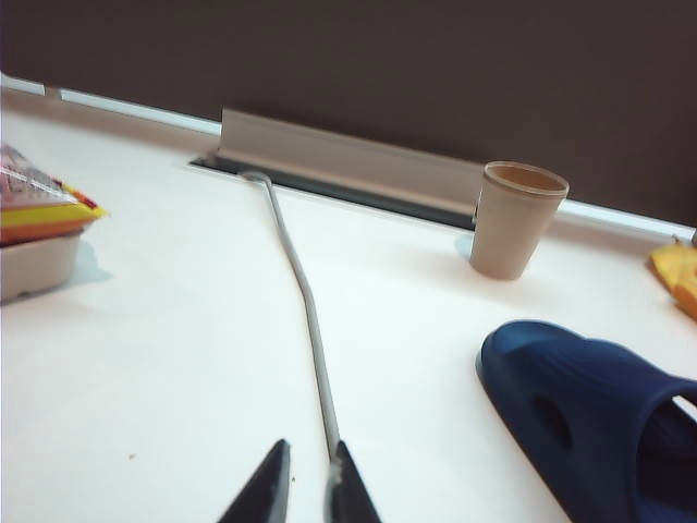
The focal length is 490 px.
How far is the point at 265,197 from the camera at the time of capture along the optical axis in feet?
1.924

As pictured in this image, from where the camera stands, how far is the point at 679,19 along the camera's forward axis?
53.4 cm

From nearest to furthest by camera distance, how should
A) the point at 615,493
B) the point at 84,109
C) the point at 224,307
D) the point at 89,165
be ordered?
the point at 615,493 < the point at 224,307 < the point at 89,165 < the point at 84,109

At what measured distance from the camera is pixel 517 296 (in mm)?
469

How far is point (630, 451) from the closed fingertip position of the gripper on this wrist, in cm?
20.6

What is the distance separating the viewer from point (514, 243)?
0.474 metres

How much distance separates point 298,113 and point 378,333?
1.389ft

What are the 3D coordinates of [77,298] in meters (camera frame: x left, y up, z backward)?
(0.205, -0.028, -0.368)

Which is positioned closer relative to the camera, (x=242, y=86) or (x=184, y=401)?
(x=184, y=401)

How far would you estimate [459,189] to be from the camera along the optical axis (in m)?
0.657

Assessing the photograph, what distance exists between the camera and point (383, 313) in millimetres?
411

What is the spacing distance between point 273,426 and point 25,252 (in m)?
0.206

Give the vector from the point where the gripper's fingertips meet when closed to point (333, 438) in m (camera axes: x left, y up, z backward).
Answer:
(0.003, -0.066, -0.192)

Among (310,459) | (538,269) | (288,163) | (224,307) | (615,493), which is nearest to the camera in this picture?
(615,493)

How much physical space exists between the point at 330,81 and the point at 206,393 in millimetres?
486

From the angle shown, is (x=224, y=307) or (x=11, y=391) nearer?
(x=11, y=391)

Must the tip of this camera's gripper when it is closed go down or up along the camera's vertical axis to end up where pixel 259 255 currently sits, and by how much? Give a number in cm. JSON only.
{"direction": "up", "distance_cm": 4.1}

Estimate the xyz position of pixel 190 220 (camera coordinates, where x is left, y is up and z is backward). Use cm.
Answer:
(16.8, 4.0, -50.6)

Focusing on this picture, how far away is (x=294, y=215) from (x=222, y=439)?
1.037ft

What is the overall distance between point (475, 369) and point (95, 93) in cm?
71.8

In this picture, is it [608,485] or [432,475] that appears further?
[432,475]

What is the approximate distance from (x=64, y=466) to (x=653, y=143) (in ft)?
2.199

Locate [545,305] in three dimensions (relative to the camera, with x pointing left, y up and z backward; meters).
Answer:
(-0.177, -0.043, -0.462)

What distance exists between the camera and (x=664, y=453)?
0.290 metres

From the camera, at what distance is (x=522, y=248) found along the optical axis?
47.8cm

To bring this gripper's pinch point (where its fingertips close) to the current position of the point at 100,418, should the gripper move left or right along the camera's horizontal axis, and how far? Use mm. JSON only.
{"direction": "left", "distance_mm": 133}

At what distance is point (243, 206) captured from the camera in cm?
55.5
